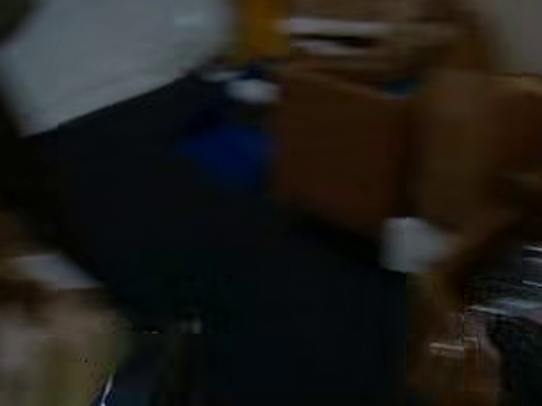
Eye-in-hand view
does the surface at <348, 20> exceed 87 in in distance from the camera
no
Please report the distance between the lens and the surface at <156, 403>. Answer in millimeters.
87 mm
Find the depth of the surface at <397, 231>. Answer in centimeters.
106.4 cm
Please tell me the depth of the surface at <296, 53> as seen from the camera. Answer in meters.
1.113 m
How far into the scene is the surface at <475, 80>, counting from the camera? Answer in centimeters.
94.0 cm
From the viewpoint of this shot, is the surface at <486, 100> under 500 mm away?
no
